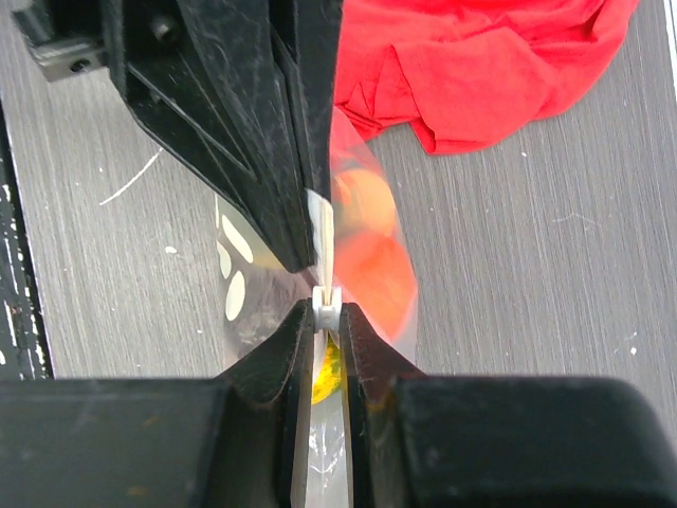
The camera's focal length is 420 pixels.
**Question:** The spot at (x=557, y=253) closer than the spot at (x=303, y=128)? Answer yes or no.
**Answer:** No.

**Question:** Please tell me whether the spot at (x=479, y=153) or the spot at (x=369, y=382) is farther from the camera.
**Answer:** The spot at (x=479, y=153).

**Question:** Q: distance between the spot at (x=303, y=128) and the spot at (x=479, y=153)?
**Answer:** 36.9 cm.

